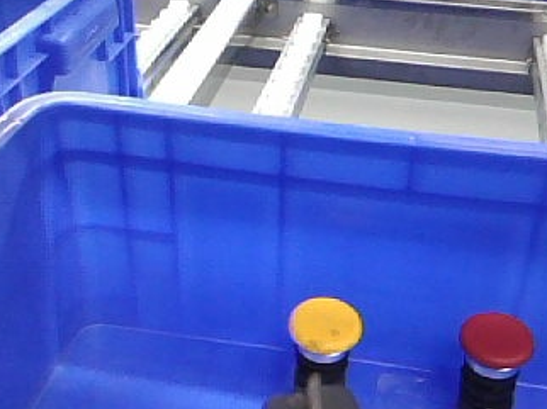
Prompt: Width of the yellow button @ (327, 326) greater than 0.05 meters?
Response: no

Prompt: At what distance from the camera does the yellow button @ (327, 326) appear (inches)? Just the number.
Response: 16.7

